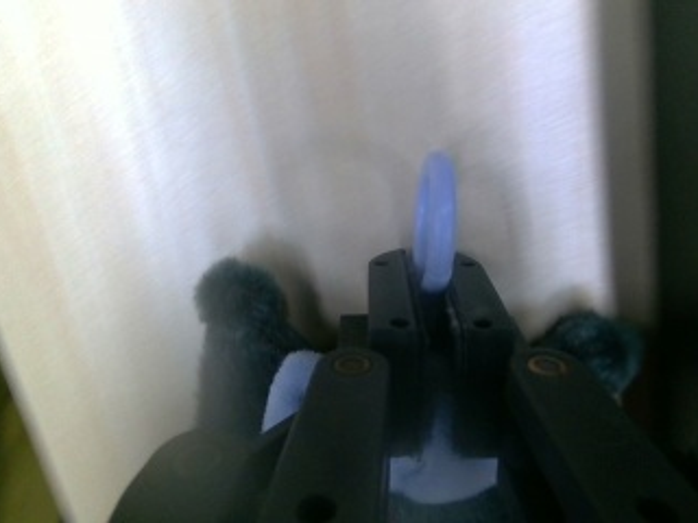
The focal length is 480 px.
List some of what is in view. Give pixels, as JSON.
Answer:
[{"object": "thin pale-blue ring", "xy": [437, 219]}]

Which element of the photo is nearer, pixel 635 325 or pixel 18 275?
pixel 635 325

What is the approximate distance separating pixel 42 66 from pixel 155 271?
0.051 m

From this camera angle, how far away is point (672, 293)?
0.315ft

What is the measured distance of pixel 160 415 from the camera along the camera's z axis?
0.133 m

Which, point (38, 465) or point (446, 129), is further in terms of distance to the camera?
point (38, 465)

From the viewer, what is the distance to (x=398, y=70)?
0.094 meters

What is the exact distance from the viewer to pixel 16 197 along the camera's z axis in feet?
0.396

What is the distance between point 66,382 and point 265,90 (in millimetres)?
98

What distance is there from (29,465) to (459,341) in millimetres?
235

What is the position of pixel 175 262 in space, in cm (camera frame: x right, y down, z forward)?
(-4.2, 0.0, 11.7)

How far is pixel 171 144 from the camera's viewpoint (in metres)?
0.109

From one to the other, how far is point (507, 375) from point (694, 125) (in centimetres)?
6.2

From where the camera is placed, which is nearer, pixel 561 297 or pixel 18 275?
pixel 561 297

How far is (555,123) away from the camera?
0.299 ft

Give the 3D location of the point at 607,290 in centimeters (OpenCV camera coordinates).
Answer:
(5.6, 0.6, 9.9)

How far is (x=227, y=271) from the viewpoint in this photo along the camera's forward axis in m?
0.103

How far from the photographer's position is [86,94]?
0.358 feet
